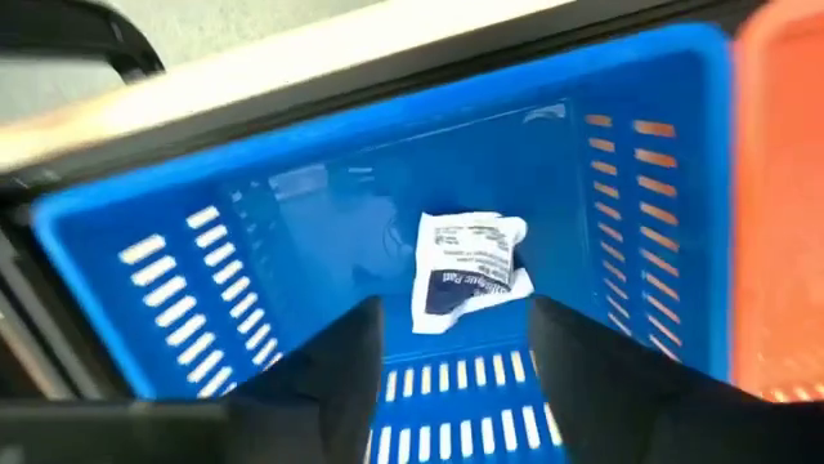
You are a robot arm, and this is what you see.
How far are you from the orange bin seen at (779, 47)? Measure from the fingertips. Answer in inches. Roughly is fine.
About 3 inches.
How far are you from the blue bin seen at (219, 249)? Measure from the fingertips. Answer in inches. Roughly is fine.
About 3 inches.
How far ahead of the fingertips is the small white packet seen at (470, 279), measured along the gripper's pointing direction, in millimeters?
About 35 millimeters.
